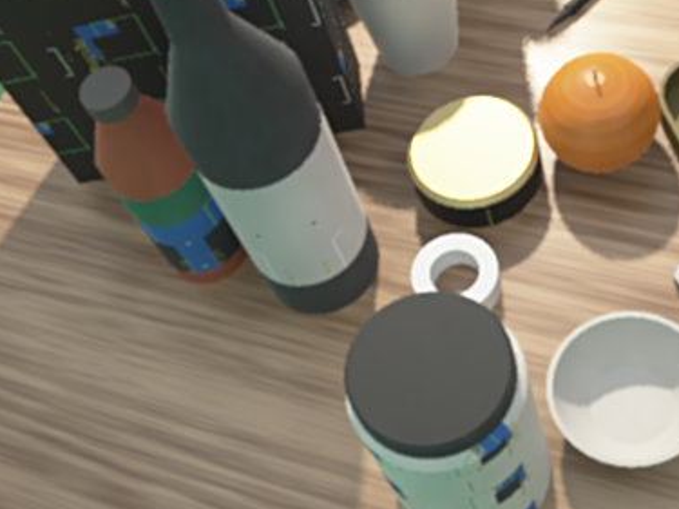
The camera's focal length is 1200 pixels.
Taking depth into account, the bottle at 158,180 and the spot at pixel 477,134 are 206 millimetres apart.
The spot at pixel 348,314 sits 760 millimetres from the camera.
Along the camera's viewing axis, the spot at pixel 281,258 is 702 millimetres out.
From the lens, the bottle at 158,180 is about 694 millimetres away.
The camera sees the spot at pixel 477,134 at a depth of 760 millimetres.
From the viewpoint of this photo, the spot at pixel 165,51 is 745 millimetres away.
